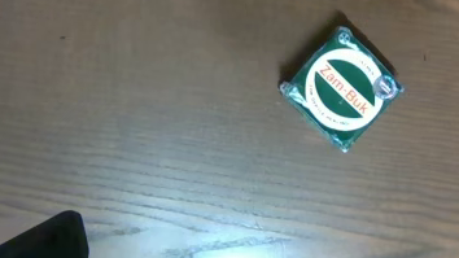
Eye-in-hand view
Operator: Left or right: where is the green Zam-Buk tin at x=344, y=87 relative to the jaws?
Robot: right
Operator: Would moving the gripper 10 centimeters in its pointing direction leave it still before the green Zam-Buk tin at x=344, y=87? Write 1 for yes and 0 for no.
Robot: 1
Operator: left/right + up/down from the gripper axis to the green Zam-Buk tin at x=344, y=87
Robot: right by 3.8 centimeters and down by 5.5 centimeters
